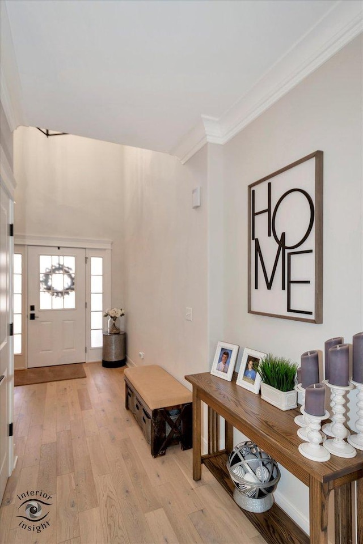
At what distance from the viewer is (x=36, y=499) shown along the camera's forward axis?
1.91m

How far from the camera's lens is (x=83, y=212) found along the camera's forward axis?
5176 millimetres

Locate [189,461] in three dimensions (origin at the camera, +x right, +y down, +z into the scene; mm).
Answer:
(60, 1497, 2314)

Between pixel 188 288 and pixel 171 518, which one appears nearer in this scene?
pixel 171 518

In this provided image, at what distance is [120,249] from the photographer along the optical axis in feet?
17.9

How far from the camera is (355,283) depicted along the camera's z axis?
1.32 m

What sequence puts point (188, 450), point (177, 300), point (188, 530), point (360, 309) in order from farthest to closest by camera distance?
point (177, 300), point (188, 450), point (188, 530), point (360, 309)

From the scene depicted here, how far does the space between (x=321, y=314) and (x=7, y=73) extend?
7.27 feet

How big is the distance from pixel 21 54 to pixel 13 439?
2733 mm

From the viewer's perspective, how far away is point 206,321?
2332 millimetres

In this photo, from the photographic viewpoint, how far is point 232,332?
223 cm

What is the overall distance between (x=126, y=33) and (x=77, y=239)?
4006 millimetres

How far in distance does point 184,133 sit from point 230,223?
34.6 inches

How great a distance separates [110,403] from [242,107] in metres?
3.23

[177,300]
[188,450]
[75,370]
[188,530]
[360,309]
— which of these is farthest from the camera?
[75,370]

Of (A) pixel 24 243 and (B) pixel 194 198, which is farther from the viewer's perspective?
(A) pixel 24 243

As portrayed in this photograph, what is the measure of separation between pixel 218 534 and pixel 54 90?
2.87 m

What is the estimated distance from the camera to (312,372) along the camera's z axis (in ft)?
4.10

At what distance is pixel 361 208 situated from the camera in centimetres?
130

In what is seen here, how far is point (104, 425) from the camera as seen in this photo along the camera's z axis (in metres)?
2.87

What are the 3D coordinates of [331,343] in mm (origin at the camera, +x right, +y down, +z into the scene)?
(649, 311, 1270)

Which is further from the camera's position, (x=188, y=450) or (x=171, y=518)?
(x=188, y=450)

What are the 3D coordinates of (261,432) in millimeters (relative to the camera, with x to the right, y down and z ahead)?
(361, 726, 1328)
